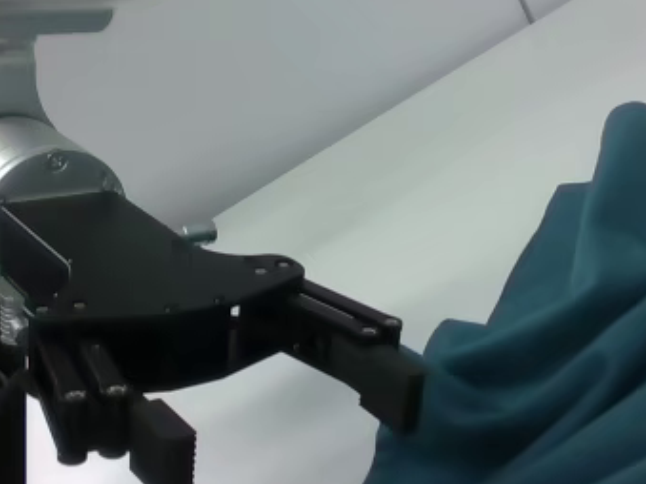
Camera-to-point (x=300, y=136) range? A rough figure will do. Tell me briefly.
The depth is 82 cm.
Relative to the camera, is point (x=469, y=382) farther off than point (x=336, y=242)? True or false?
False
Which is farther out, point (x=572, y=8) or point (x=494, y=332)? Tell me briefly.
Point (x=572, y=8), by depth.
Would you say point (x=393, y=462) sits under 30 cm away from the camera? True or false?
False
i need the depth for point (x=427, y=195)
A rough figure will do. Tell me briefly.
It's roughly 65 cm from the lens.
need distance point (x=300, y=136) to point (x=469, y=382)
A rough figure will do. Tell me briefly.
Close to 40 cm.
